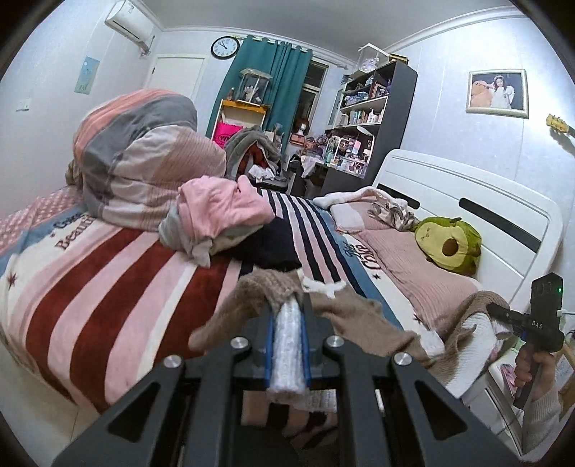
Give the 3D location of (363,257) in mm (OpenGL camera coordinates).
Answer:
(328, -61, -872)

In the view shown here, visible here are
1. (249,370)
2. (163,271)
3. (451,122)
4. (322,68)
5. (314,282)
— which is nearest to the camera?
(249,370)

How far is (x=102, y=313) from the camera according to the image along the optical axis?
273mm

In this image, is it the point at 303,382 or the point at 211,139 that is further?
the point at 211,139

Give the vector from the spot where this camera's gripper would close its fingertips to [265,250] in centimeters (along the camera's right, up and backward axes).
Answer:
(-5.3, 1.3, -46.7)

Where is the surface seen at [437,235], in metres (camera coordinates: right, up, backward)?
(0.691, 0.029, -0.823)

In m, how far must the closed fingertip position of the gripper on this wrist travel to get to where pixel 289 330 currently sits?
0.04

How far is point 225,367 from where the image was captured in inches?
2.54

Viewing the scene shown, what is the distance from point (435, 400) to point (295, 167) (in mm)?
2848

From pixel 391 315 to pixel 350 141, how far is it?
2.18 metres

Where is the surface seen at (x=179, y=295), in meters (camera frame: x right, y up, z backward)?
(-0.210, -0.107, -0.396)

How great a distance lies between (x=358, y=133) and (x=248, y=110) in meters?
1.47

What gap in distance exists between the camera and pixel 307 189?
2.54 m

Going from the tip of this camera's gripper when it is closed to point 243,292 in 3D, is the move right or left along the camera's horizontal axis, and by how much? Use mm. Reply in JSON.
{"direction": "left", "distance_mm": 24}

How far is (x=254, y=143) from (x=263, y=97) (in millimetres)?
1110

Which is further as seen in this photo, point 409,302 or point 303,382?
point 409,302

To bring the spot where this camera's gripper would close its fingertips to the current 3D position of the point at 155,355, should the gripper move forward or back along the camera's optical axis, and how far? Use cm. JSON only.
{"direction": "forward", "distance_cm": 12.9}

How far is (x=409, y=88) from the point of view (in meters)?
1.36

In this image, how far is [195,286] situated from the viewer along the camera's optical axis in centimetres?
43.9

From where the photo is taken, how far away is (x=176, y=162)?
0.61 metres

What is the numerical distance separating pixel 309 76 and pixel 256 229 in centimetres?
315.5

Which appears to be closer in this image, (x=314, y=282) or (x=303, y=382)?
(x=303, y=382)

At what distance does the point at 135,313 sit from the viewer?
0.31 metres

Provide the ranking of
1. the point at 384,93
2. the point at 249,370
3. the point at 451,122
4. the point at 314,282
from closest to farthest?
the point at 249,370 < the point at 314,282 < the point at 451,122 < the point at 384,93

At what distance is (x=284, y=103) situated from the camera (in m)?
2.60

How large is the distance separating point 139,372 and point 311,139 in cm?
318.3

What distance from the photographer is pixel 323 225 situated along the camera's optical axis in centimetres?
110.9
